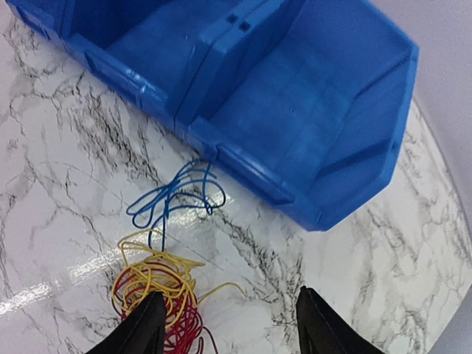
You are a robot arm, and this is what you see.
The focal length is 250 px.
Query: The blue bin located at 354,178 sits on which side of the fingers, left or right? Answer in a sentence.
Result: Pretty sure it's right.
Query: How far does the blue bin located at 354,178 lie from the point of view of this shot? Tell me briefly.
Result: 18.5 centimeters from the camera.
